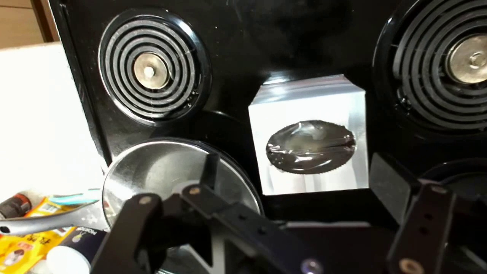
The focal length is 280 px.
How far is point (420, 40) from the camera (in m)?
0.360
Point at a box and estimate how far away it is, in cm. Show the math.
Position in the image: (306, 112)
Opposite edges: (253, 138), (365, 130)
Span in pixels = sqrt((365 - 253)**2 + (138 - 130)**2) = 112 px
Real span ~ 11.9 cm
Depth = focal length * real span / span in pixels = 280 * 11.9 / 112 = 29.8 cm
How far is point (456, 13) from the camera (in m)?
0.342
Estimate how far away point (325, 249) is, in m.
0.084
